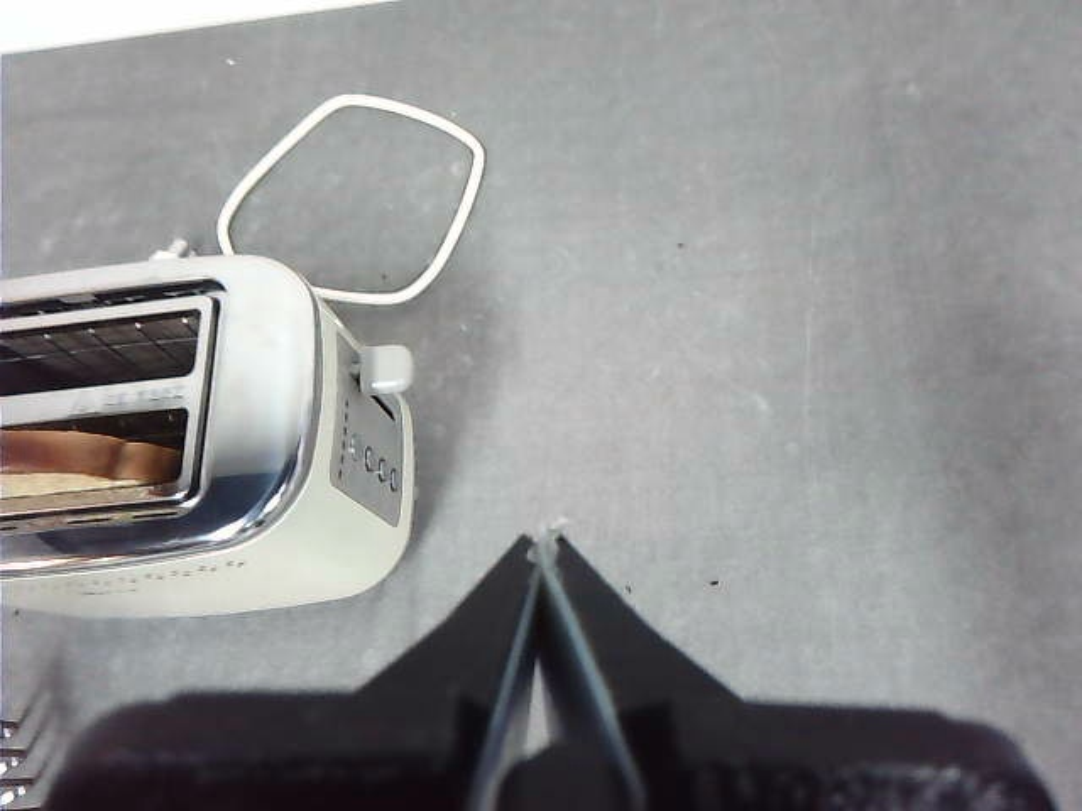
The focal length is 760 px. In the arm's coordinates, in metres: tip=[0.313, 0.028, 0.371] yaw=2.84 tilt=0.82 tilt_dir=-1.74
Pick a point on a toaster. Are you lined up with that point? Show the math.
Toaster: pixel (208, 443)
Going straight down, the gripper lands at: (630, 697)
Gap right in the image ≈ -0.179 m
Gap up in the image ≈ 0.094 m
Image right, in the arm's axes = (cos(yaw), sin(yaw)) = (cos(2.84), sin(2.84)) = (-0.955, 0.297)
Image up, in the arm's axes = (-sin(yaw), cos(yaw)) = (-0.297, -0.955)
Move = gap right × image right + gap up × image up = -0.179 × (-0.955, 0.297) + 0.094 × (-0.297, -0.955) = (0.143, -0.143) m
Goal = tip + move = (0.313, 0.028) + (0.143, -0.143) = (0.456, -0.115) m
Length of the move = √(0.143² + (-0.143)²) = 0.202 m
Lined up (within 0.02 m)? 0.202 ≥ 0.02, so no
